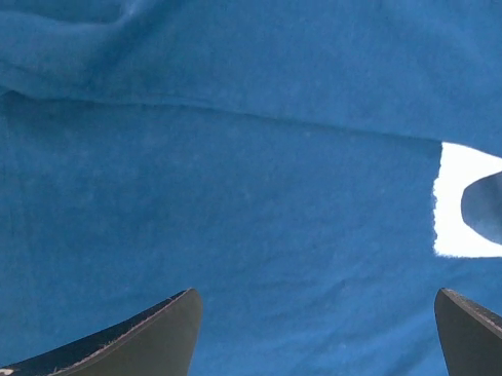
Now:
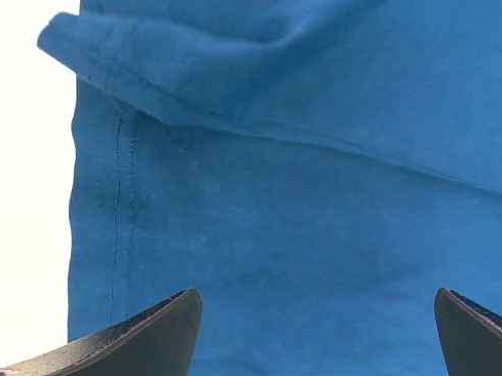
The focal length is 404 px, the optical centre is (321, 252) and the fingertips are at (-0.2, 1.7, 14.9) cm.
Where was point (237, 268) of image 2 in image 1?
[126, 217]
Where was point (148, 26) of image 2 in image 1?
out of view
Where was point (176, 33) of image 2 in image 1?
[26, 21]
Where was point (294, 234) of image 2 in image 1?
[169, 181]
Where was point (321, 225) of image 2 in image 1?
[191, 170]
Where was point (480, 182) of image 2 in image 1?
[307, 117]
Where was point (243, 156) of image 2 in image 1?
[112, 122]
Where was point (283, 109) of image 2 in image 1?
[137, 78]
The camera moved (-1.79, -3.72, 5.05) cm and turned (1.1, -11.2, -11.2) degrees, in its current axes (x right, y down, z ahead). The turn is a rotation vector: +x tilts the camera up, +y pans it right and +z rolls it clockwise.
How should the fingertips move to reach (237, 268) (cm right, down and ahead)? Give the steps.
In image 1: (126, 217)
Lens distortion: small
Corrected for the turn = (126, 217) rotated by (-1.1, 11.2, 11.2) degrees = (225, 200)
Disparity in y = 200 - 268 = -68 px
Pixels from centre = 200 - 252 = -52 px
Depth = (focal length * move down - pixels from centre * move ahead) / disparity = (404 * (-3.72) - (-52) * 5.05) / (-68) = (-1502.88 - (-262.6)) / (-68) = -1240.28 / (-68) = 18.2 cm
Right of the camera = (x - centre x) * depth / focal length = (237 - 321) * 18.2 / 404 = -3.8 cm
Down from the camera = (y - centre y) * depth / focal length = (268 - 252) * 18.2 / 404 = 0.7 cm
From the fingertips = (right, down, depth) - fingertips = (-3.8, 0.7, 18.2) - (-0.2, 1.7, 14.9) = (-3.6, -1.0, 3.3) cm
Would the fingertips close on that exact spot? no
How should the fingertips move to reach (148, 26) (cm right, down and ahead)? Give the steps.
In image 1: out of view, so can't triangulate
Estimated depth: about 15.0 cm
Right of the camera = (x - centre x) * depth / focal length = (148 - 321) * 15.0 / 404 = -6.4 cm
Down from the camera = (y - centre y) * depth / focal length = (26 - 252) * 15.0 / 404 = -8.4 cm
From the fingertips = (right, down, depth) - fingertips = (-6.4, -8.4, 15.0) - (-0.2, 1.7, 14.9) = (-6.2, -10.1, 0.1) cm
Would the fingertips close on that exact spot? no
